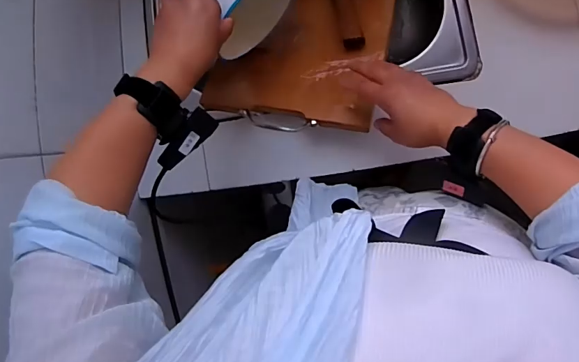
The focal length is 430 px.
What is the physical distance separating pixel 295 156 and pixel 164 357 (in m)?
0.409

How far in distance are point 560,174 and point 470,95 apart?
0.868ft

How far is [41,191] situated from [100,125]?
0.269ft

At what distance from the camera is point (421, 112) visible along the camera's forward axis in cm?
42.1

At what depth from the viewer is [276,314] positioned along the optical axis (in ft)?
0.751

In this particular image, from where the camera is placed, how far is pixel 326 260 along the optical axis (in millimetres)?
251

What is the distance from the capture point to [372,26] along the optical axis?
58.0 centimetres

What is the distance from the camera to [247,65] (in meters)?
0.599

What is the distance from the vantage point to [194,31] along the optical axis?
1.284 feet

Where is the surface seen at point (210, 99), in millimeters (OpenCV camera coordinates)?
(-115, -116, 601)

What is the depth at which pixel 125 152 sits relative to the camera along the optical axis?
0.362 metres

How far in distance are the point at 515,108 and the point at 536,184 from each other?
262 mm

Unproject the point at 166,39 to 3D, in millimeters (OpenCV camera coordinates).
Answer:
(-123, -137, 395)

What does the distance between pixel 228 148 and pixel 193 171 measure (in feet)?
0.225

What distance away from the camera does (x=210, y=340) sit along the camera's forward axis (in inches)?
8.68

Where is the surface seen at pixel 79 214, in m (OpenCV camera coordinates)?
(-0.165, 0.031, 0.308)

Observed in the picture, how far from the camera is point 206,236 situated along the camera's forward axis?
845 millimetres
